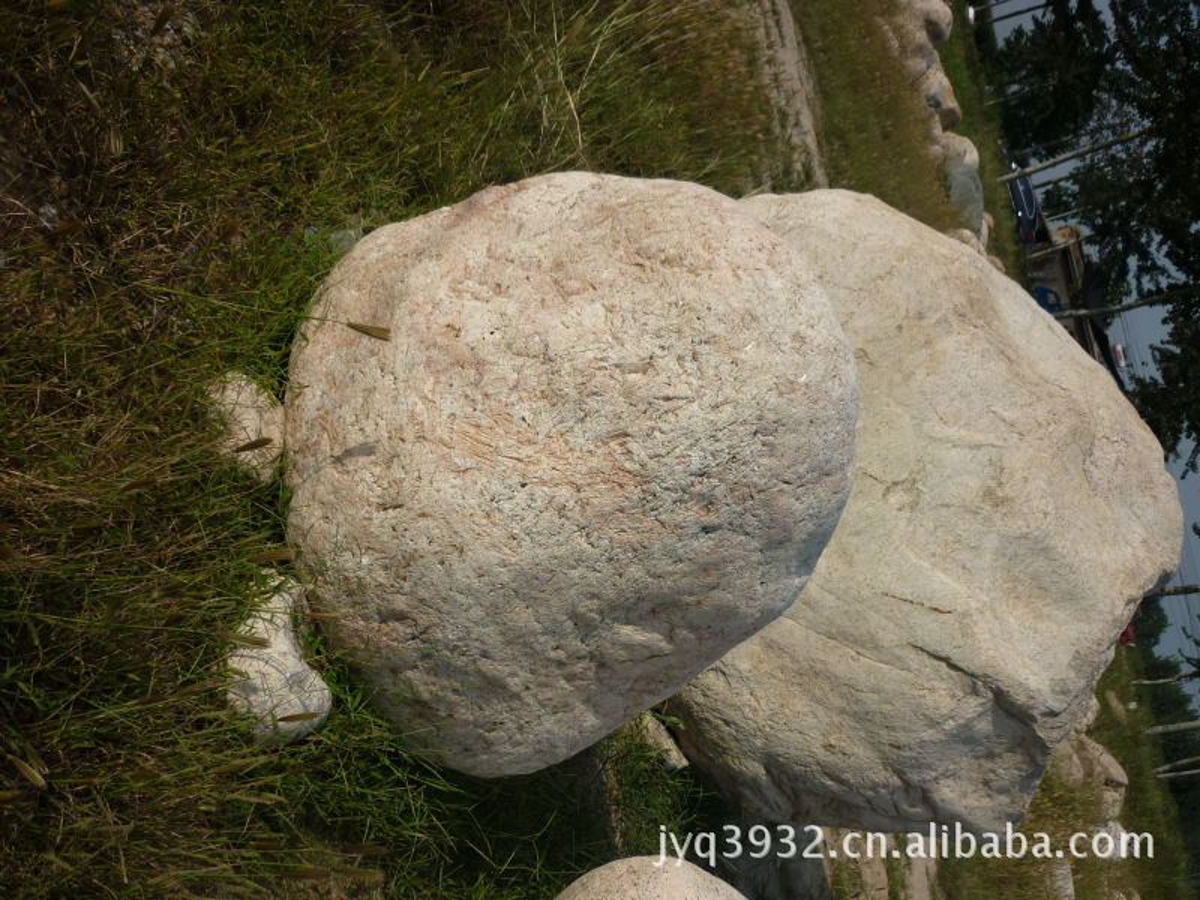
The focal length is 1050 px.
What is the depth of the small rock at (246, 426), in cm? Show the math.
Endpoints: (240, 373), (262, 481)
True size: about 26.8 cm
Apparent size = sqrt((262 - 240)^2 + (481 - 373)^2) = 110 px
Depth = focal length * true size / apparent size = 1050 * 26.8 / 110 = 255.8 cm
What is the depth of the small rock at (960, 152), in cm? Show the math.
Endpoints: (940, 143), (980, 157)
True size: about 28.8 cm
Apparent size = sqrt((980 - 940)^2 + (157 - 143)^2) = 42 px
Depth = focal length * true size / apparent size = 1050 * 28.8 / 42 = 720.0 cm
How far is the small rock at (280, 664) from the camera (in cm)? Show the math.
Endpoints: (261, 604), (301, 738)
True size: about 32.3 cm
Apparent size = sqrt((301 - 261)^2 + (738 - 604)^2) = 140 px
Depth = focal length * true size / apparent size = 1050 * 32.3 / 140 = 242.2 cm
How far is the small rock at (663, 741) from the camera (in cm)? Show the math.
Endpoints: (642, 715), (680, 770)
True size: about 27.1 cm
Apparent size = sqrt((680 - 642)^2 + (770 - 715)^2) = 67 px
Depth = focal length * true size / apparent size = 1050 * 27.1 / 67 = 424.7 cm
